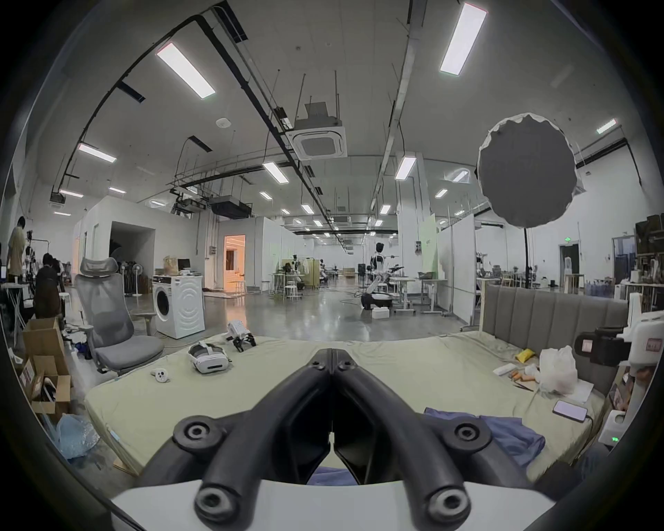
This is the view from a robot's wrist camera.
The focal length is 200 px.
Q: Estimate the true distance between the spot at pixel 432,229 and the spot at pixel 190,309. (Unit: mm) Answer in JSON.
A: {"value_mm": 4779}
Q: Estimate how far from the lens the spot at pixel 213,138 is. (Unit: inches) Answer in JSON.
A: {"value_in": 188.1}
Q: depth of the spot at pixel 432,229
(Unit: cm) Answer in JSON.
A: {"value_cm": 399.0}
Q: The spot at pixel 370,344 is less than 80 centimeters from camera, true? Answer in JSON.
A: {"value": false}
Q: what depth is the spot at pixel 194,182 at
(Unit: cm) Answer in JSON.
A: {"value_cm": 492.3}
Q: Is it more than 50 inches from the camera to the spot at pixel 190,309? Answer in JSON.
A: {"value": true}
